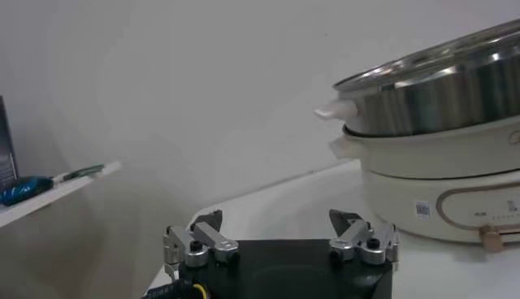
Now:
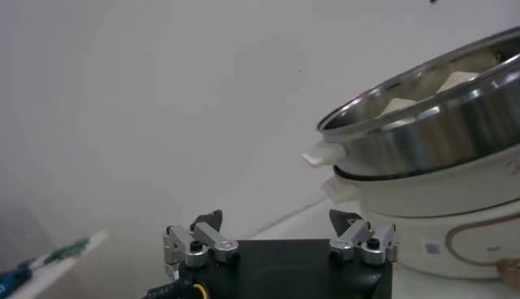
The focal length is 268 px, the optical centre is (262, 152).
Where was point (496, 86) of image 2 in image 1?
[518, 52]
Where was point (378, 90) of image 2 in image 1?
[402, 62]
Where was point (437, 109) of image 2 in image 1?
[454, 69]
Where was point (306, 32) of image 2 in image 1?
out of view
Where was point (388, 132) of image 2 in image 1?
[401, 89]
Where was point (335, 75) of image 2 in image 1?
[362, 45]
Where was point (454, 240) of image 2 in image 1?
[444, 202]
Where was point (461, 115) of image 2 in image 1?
[476, 78]
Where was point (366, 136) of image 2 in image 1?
[379, 92]
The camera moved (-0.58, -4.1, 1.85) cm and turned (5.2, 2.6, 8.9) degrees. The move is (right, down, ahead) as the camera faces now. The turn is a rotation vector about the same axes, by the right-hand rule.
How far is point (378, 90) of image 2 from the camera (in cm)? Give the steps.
In image 1: (402, 62)
Lens distortion: small
Corrected for the turn = (402, 62) rotated by (-5.2, -2.6, -8.9) degrees = (370, 71)
Parallax in y = 71 - 90 = -19 px
Pixels from centre = 71 - 152 = -81 px
Depth = (focal length × move down - pixels from centre × move ahead) / parallax = (268 × (-4.1) - (-81) × 1.85) / (-19) = (-1098.8 - (-149.85)) / (-19) = -948.95 / (-19) = 49.9 cm
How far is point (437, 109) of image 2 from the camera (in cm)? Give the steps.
In image 1: (454, 69)
Lens distortion: small
Corrected for the turn = (454, 69) rotated by (-5.2, -2.6, -8.9) degrees = (419, 71)
Parallax in y = 71 - 109 = -38 px
Pixels from centre = 71 - 152 = -81 px
Depth = (focal length × move down - pixels from centre × move ahead) / parallax = (268 × (-4.1) - (-81) × 1.85) / (-38) = (-1098.8 - (-149.85)) / (-38) = -948.95 / (-38) = 25.0 cm
